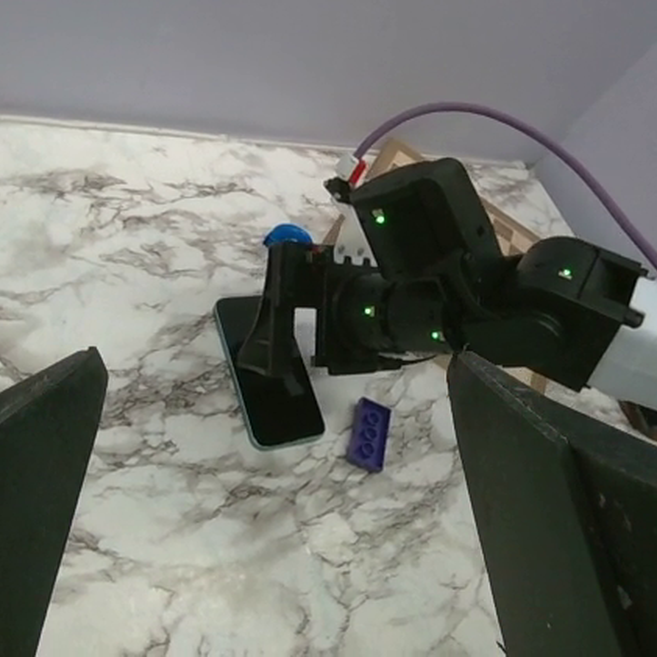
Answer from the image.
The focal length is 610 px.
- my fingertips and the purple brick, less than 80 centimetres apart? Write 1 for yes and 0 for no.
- 1
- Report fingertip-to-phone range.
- 39.1 centimetres.
